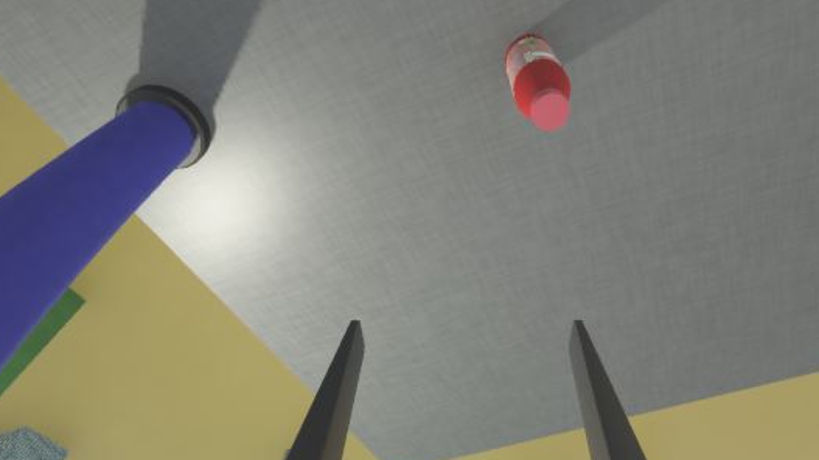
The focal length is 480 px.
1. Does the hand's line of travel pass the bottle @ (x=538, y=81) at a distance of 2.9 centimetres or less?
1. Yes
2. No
2
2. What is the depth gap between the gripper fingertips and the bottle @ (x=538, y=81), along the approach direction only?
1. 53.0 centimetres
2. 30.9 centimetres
2
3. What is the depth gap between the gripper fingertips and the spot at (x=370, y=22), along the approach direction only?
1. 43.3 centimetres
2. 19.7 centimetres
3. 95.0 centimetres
1
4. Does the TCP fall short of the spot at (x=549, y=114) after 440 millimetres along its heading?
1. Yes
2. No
2
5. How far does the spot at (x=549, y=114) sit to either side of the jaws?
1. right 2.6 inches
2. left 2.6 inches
1
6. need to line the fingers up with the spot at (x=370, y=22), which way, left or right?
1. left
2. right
1
